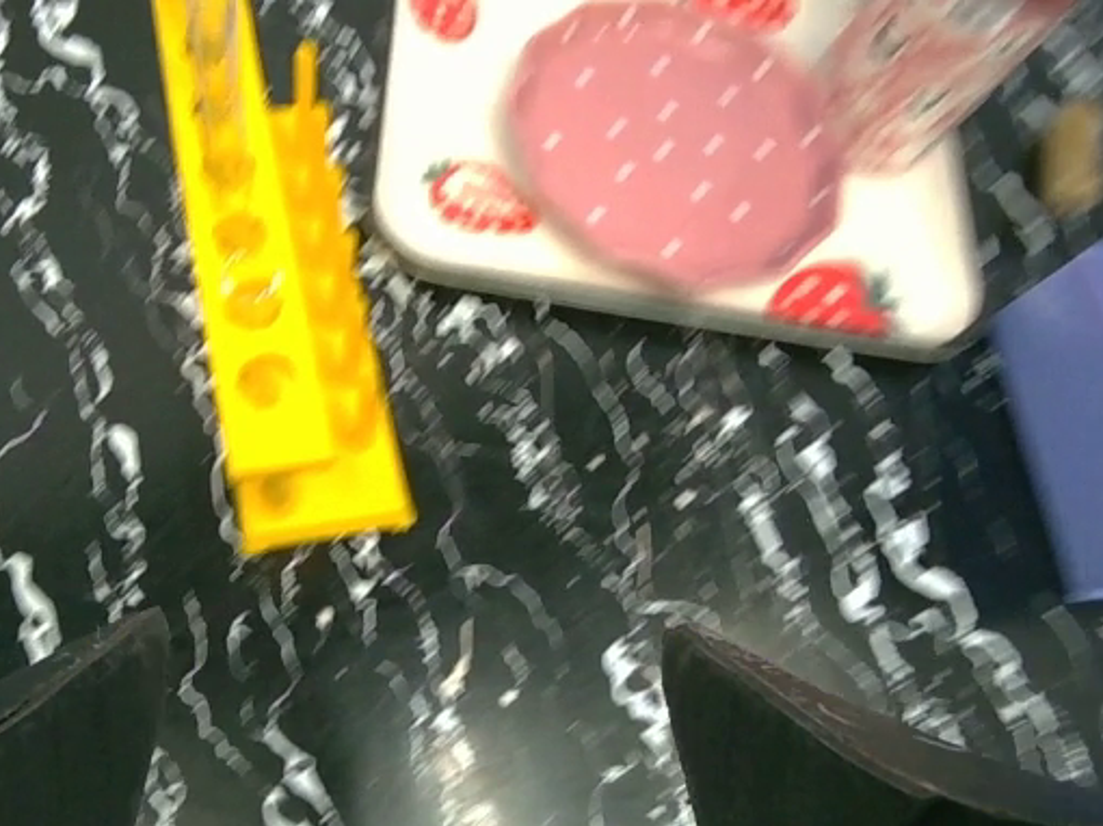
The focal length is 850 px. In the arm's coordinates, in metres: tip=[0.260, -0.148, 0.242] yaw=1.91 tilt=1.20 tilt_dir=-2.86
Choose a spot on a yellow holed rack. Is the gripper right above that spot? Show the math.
Yellow holed rack: at (288, 327)
Spot straight below the gripper: (344, 742)
Gap right in the picture ~ -0.033 m
Gap up in the picture ~ 0.145 m
Picture right, in the arm's axes = (cos(yaw), sin(yaw)) = (cos(1.91), sin(1.91)) = (-0.333, 0.943)
Picture up, in the arm's axes = (-sin(yaw), cos(yaw)) = (-0.943, -0.333)
Move = gap right * picture right + gap up * picture up = -0.033 * (-0.333, 0.943) + 0.145 * (-0.943, -0.333) = (-0.126, -0.079) m
New position = tip + move = (0.260, -0.148) + (-0.126, -0.079) = (0.134, -0.227) m
Length of the move = sqrt((-0.126)**2 + (-0.079)**2) = 0.149 m
Lined up (within 0.02 m)? 0.149 >= 0.02, so no
